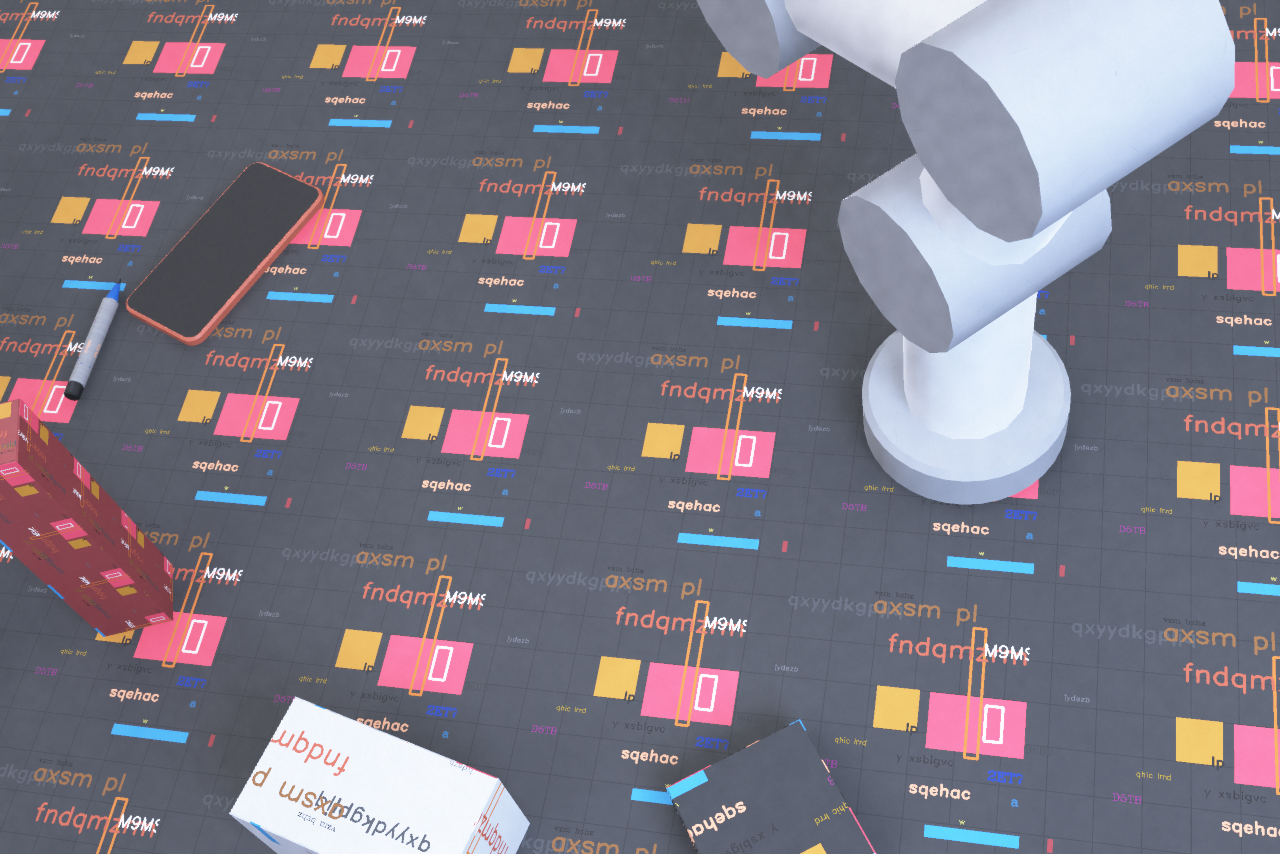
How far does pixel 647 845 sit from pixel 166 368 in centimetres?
46.4

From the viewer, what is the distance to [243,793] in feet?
2.592

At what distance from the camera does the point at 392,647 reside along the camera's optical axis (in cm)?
90.4

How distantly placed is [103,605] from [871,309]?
19.44 inches

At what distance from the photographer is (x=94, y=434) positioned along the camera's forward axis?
101.8 centimetres

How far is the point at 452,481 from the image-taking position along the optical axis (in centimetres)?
95.7

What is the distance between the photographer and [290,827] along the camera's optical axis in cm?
77.7

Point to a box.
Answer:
(76, 531)

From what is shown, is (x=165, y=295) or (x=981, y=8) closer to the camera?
(x=981, y=8)

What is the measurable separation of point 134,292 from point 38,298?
7.7 centimetres

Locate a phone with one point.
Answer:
(225, 253)

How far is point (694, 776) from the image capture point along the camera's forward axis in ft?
2.657

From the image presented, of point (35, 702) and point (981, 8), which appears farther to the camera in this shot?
point (35, 702)

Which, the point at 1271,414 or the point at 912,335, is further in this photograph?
the point at 1271,414

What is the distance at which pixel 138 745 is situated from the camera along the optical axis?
35.30 inches

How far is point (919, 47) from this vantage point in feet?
1.995

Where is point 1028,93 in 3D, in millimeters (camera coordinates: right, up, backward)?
(144, 124, -579)

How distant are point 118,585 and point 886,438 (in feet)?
1.460

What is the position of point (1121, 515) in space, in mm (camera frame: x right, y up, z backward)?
(270, -50, -878)
